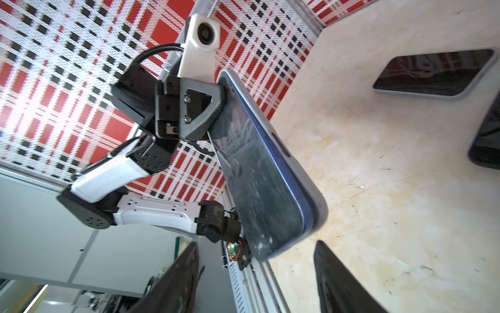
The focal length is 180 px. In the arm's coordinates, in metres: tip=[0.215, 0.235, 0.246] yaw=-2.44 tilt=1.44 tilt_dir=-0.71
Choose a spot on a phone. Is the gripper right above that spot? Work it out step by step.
Phone: pixel (443, 75)
Where the gripper would land: below the picture
Offset right in the picture ~ 0.201 m
Offset up in the picture ~ 0.233 m
Picture right, in the arm's axes = (cos(yaw), sin(yaw)) = (cos(-2.44), sin(-2.44)) = (-0.764, -0.645)
Picture up, in the arm's axes = (-sin(yaw), cos(yaw)) = (0.645, -0.764)
Move = offset right * picture right + offset up * picture up = 0.201 * (-0.764, -0.645) + 0.233 * (0.645, -0.764) = (-0.003, -0.308) m
Goal = tip + move = (0.215, 0.235) + (-0.003, -0.308) = (0.212, -0.073) m
Distance to move = sqrt((-0.003)**2 + (-0.308)**2) = 0.308 m
Lined up (within 0.02 m)? 0.308 >= 0.02, so no
